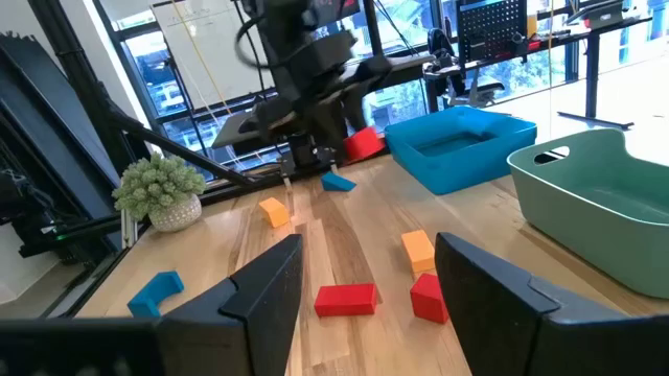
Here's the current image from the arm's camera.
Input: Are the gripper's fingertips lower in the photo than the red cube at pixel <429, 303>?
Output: no
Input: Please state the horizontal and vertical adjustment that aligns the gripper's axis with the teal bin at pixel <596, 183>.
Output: right: 0.307 meters / down: 0.085 meters
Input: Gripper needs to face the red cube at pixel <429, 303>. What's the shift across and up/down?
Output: right: 0.067 meters / down: 0.145 meters
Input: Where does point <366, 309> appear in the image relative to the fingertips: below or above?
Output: below
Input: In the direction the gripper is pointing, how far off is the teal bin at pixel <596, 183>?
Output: approximately 0.300 meters
